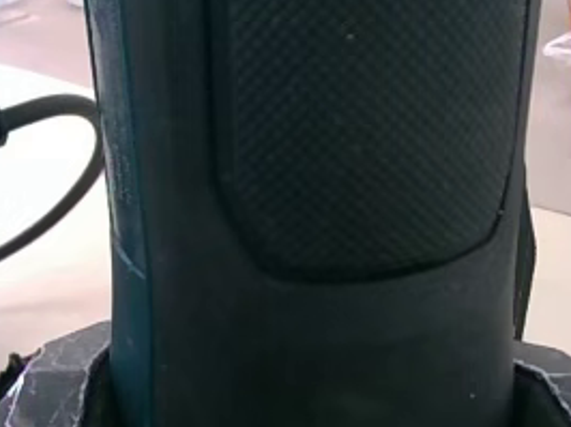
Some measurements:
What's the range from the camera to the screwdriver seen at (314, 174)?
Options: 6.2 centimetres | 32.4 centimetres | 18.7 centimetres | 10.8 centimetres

6.2 centimetres

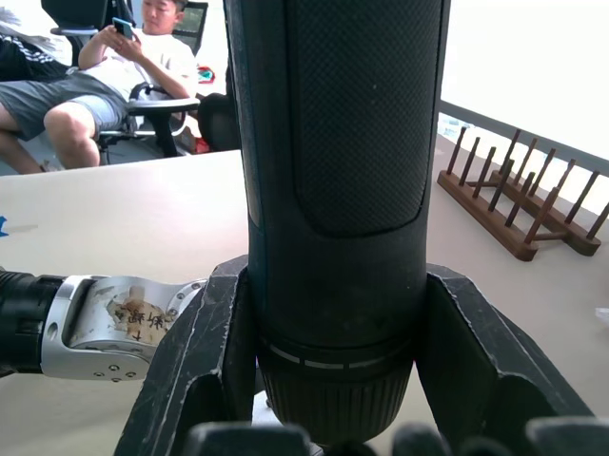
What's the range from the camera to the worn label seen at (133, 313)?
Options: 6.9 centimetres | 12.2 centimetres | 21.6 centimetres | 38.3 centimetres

21.6 centimetres

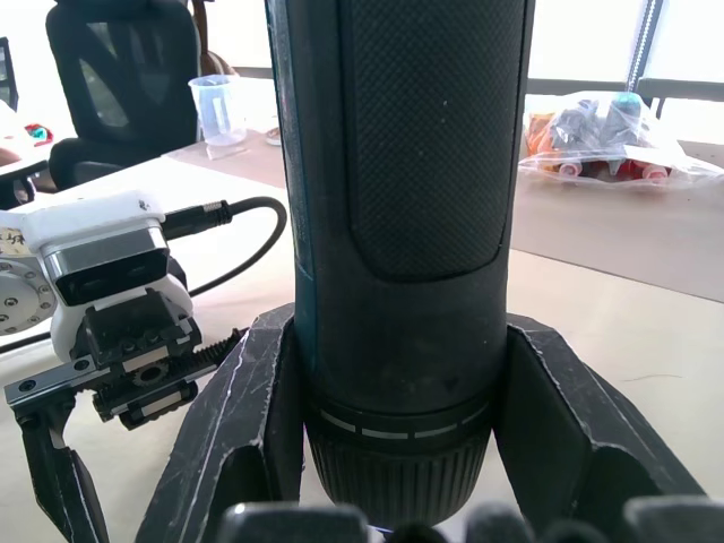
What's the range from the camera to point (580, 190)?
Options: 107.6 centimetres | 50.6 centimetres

50.6 centimetres

